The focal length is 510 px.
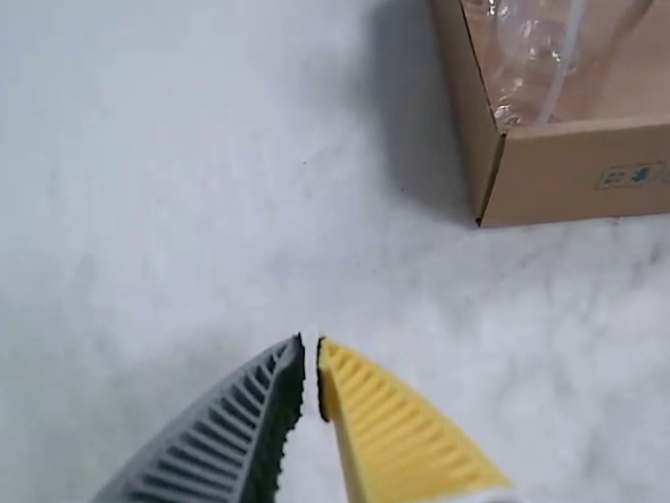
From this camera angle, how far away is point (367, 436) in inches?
3.84

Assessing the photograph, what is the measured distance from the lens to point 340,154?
0.746ft

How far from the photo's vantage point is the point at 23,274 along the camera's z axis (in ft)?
0.71

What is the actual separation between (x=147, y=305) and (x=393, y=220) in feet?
0.34

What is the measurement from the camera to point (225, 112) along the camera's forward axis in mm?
248

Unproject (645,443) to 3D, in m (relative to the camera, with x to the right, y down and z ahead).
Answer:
(0.096, 0.059, 0.158)

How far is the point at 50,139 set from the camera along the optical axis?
0.25 metres

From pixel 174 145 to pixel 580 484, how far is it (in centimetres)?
21.1

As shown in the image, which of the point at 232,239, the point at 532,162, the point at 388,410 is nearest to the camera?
the point at 388,410

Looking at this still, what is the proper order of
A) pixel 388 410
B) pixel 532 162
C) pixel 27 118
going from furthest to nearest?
pixel 27 118 > pixel 532 162 > pixel 388 410

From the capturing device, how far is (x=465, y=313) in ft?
0.61

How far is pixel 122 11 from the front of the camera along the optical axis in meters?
0.30

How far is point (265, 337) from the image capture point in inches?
7.45

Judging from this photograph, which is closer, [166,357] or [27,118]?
[166,357]

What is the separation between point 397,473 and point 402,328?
0.10 m

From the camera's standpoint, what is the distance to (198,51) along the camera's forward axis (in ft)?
0.89

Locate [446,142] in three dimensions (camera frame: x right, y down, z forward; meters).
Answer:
(0.048, -0.047, 0.223)

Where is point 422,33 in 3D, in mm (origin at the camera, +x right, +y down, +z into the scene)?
(44, -109, 258)

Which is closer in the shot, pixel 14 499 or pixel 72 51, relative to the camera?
pixel 14 499

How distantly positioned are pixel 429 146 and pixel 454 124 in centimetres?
1.6

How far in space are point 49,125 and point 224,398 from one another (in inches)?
8.43

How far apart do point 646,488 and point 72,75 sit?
309 millimetres

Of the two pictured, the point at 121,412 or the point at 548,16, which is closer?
the point at 121,412
